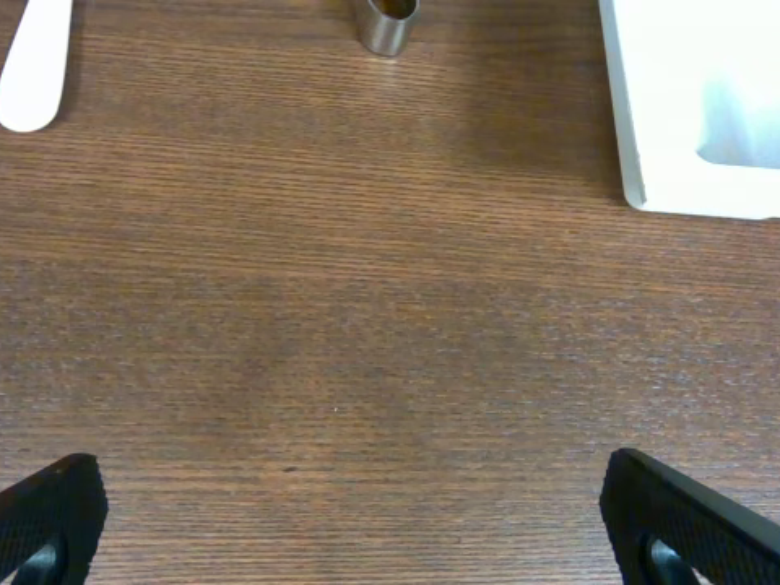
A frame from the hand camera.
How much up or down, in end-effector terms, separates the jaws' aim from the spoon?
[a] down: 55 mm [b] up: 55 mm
b
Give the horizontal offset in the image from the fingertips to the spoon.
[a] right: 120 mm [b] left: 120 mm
b
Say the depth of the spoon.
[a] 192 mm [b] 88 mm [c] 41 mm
a
